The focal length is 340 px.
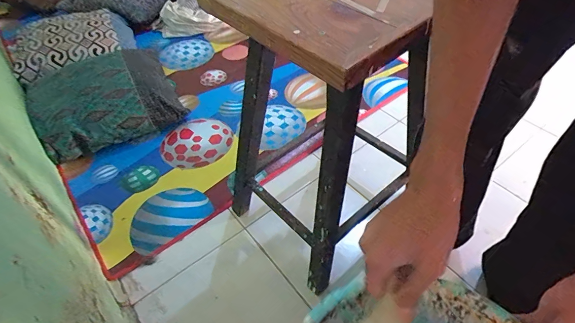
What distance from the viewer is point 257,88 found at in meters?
0.608

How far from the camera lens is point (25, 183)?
623 millimetres

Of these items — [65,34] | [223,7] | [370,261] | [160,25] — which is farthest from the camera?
[160,25]

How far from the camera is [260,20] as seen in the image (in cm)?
44.3

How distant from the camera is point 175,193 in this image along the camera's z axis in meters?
0.925

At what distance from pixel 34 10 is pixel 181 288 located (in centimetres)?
144.0

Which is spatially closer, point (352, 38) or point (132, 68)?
point (352, 38)

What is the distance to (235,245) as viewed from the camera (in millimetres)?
833

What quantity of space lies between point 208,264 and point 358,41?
63.4 cm

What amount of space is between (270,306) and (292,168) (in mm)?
384

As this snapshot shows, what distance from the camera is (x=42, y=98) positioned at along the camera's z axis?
1064mm

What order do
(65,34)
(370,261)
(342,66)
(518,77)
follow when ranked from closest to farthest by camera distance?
(370,261) → (342,66) → (518,77) → (65,34)

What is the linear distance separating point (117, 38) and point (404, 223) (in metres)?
1.431

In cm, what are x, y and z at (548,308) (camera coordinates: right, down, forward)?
(24.6, 13.9, 32.3)

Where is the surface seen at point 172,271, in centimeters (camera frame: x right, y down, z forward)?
(-26.8, 25.6, 79.9)

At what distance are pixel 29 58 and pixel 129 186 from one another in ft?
2.491

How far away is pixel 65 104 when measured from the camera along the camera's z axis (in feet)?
3.341

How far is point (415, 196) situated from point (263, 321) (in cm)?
53.2

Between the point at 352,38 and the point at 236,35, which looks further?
the point at 236,35

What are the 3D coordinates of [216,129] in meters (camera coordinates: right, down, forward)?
(-0.224, -0.101, 1.086)

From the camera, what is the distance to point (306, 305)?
2.437 ft

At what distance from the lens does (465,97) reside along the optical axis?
309 mm

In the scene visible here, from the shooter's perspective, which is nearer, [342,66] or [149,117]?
[342,66]
